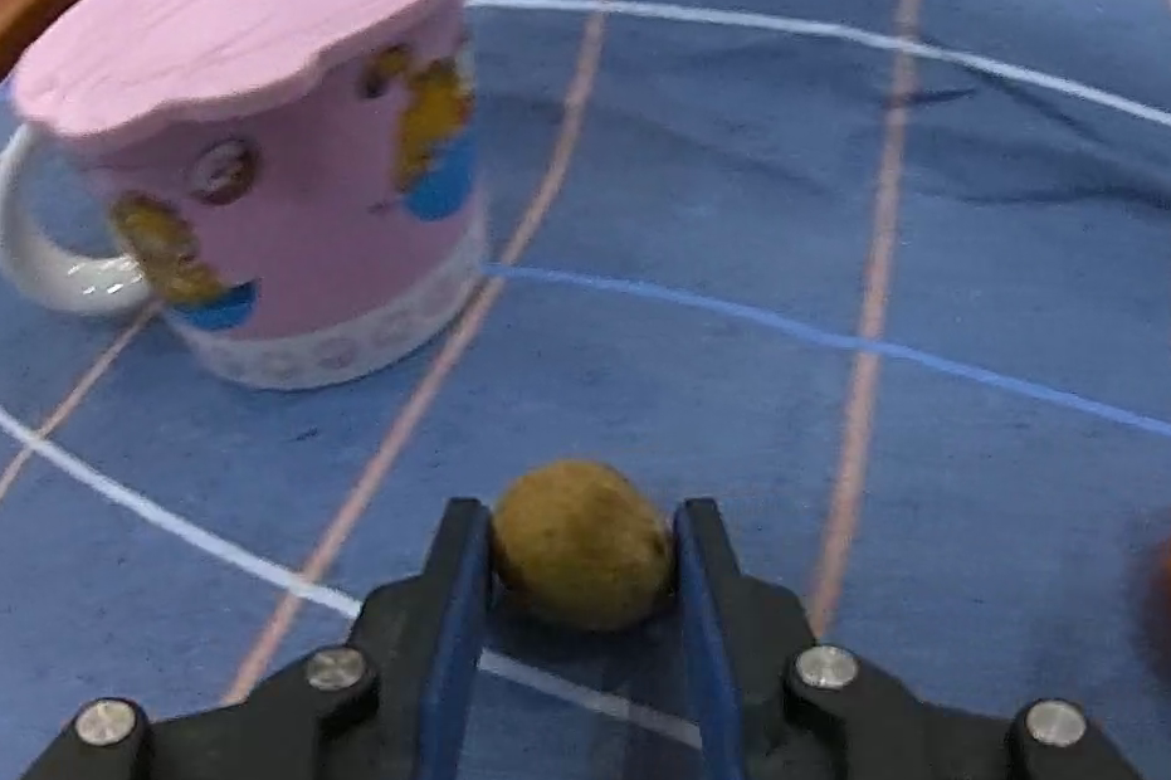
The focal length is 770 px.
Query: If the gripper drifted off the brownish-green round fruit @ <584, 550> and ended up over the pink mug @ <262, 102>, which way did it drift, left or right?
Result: left
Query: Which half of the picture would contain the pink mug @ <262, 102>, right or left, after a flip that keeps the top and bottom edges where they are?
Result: right
